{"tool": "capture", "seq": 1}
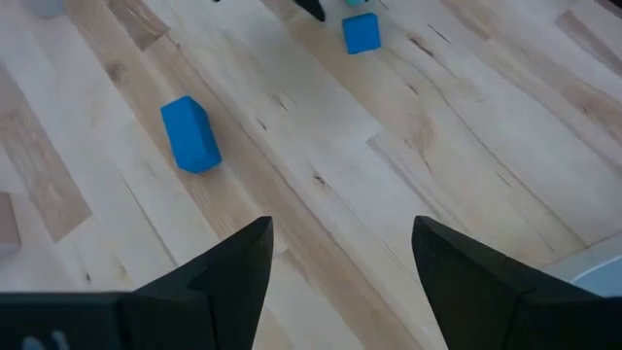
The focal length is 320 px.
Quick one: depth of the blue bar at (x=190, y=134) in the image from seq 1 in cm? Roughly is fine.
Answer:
27 cm.
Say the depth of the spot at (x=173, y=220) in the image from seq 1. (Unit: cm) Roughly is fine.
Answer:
29 cm.
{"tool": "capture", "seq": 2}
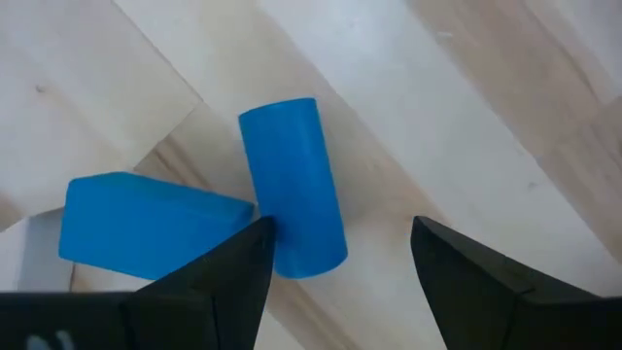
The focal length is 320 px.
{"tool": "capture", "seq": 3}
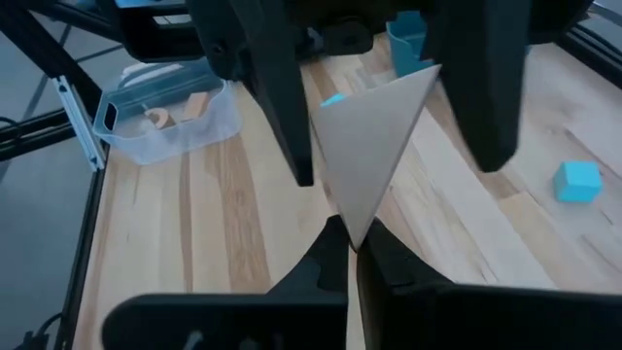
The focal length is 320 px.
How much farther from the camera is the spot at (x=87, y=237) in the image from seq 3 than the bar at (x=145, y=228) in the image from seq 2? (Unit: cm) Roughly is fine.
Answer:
31 cm.
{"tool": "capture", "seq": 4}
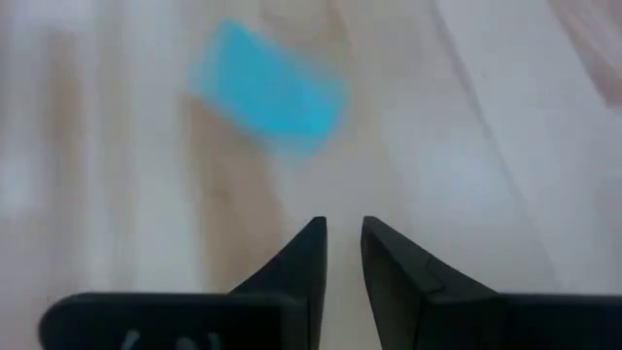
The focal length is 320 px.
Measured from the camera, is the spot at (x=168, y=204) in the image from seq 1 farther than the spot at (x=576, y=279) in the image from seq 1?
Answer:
Yes.
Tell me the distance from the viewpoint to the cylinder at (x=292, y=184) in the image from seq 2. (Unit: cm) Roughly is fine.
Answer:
11 cm.
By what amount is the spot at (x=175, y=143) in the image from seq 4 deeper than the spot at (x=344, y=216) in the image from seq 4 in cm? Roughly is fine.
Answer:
2 cm.
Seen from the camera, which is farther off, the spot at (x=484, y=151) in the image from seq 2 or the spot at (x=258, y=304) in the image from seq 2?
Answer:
The spot at (x=484, y=151) in the image from seq 2.
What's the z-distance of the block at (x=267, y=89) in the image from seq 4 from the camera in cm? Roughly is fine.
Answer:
15 cm.
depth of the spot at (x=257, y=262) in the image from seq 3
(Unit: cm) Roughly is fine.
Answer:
36 cm.
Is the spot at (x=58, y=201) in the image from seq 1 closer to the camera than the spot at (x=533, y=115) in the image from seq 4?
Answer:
No.
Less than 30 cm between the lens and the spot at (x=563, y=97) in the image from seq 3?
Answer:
No.
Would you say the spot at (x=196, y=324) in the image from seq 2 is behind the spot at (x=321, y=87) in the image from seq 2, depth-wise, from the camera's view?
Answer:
No.
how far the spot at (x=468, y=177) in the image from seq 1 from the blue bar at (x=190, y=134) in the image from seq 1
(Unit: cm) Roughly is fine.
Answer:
24 cm.
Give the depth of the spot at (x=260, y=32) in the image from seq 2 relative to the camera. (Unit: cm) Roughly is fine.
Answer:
13 cm.
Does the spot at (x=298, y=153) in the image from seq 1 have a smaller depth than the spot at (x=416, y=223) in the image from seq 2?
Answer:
No.
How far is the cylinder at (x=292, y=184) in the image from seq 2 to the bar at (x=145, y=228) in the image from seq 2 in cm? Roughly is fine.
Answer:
5 cm.
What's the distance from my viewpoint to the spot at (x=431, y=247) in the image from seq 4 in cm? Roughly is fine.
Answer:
12 cm.
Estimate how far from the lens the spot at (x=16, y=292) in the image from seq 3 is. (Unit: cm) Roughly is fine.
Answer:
39 cm.
